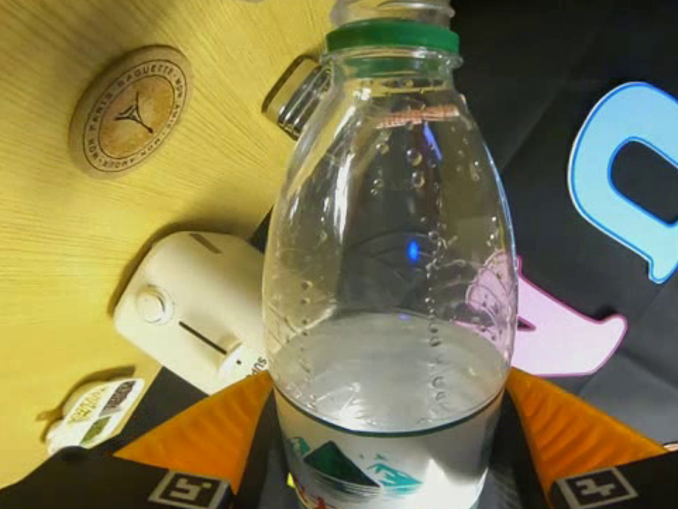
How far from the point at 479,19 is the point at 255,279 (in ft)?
2.037

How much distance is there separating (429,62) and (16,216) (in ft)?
0.854

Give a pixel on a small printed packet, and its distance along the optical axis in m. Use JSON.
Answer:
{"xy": [96, 411], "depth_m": 0.458}

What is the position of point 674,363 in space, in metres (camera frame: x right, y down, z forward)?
(0.605, 0.269, 0.681)

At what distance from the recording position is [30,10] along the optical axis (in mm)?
154

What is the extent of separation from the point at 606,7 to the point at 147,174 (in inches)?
31.87

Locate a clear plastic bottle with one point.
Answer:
[389, 213]

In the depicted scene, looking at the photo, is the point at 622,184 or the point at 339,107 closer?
the point at 339,107

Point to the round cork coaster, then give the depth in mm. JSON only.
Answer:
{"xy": [130, 110], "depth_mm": 269}

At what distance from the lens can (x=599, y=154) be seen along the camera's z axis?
653 millimetres

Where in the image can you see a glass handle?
[298, 93]

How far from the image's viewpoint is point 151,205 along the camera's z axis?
0.362 meters

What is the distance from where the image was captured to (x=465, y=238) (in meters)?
0.094

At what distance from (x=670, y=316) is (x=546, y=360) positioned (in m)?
0.250

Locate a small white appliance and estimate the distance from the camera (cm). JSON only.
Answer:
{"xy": [192, 309], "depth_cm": 37.6}

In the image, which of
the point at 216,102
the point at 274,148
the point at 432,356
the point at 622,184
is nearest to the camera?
the point at 432,356

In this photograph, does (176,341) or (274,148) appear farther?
(274,148)

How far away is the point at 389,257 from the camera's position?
9.4cm

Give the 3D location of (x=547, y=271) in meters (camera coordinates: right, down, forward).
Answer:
(0.331, 0.041, 0.691)

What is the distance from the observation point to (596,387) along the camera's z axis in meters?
0.707

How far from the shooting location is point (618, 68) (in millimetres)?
627

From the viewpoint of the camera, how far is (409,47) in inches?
3.46
